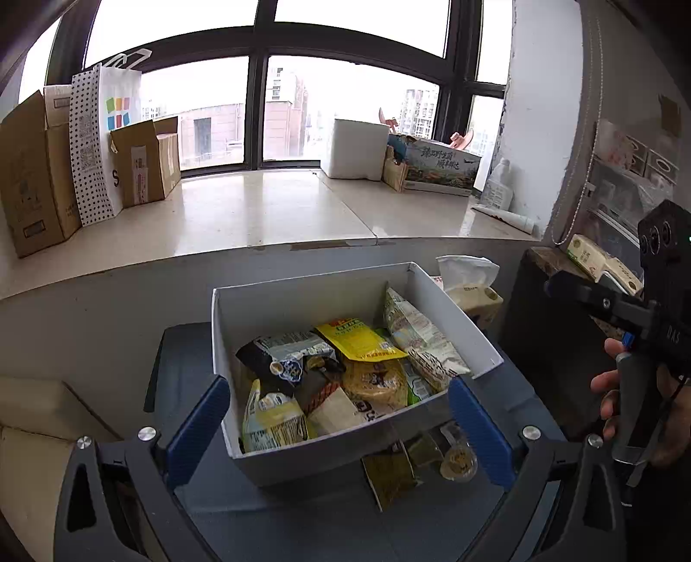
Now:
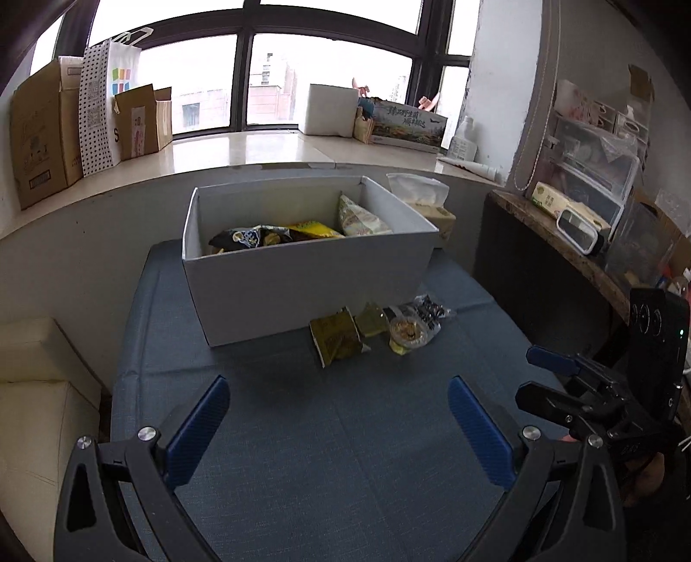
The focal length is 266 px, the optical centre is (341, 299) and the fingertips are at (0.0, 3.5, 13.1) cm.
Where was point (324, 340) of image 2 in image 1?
[381, 484]
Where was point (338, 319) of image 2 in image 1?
[395, 462]
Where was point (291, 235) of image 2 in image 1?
[338, 358]
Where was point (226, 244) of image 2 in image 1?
[262, 372]
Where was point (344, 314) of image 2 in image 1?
[400, 453]
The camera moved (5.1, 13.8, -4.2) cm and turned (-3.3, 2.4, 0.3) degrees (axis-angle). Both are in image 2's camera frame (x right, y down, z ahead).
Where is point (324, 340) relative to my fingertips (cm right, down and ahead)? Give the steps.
In image 1: (381, 484)
Lens distortion: too large to triangulate
Depth: about 28.4 cm
Right of the camera = (x - centre x) * depth / focal length = (324 - 341) * 28.4 / 266 = -1.8 cm
Down from the camera = (y - centre y) * depth / focal length = (340 - 299) * 28.4 / 266 = 4.4 cm
Offset = (right, down, depth) - fingertips = (-1.8, 4.4, 28.4) - (0.0, 3.5, 13.1) = (-1.8, 0.9, 15.3) cm
Between the fingers? no
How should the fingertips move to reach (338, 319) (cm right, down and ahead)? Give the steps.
In image 1: (395, 462)
Lens distortion: too large to triangulate
Depth: about 29.8 cm
Right of the camera = (x - centre x) * depth / focal length = (338 - 341) * 29.8 / 266 = -0.3 cm
Down from the camera = (y - centre y) * depth / focal length = (319 - 299) * 29.8 / 266 = 2.2 cm
Offset = (right, down, depth) - fingertips = (-0.3, 2.2, 29.8) - (0.0, 3.5, 13.1) = (-0.3, -1.3, 16.7) cm
Between the fingers? no
